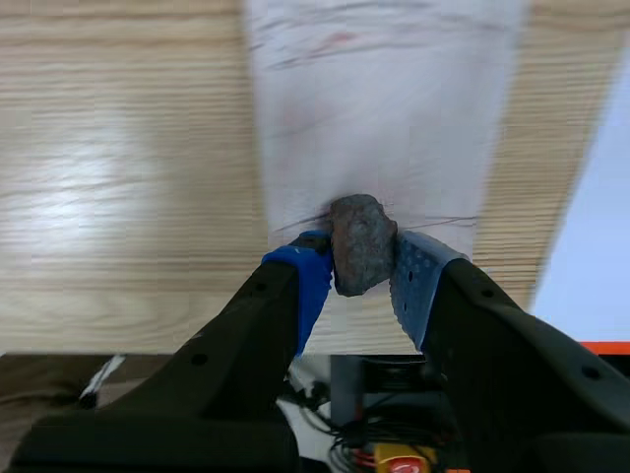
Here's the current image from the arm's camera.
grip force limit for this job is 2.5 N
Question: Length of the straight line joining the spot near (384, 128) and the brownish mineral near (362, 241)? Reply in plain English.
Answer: Straight line: 4.1 cm.

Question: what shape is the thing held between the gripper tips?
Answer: an irregular, blocky lump

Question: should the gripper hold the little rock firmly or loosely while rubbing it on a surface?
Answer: firmly

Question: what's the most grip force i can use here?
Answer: 2.5 N

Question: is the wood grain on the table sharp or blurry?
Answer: blurry

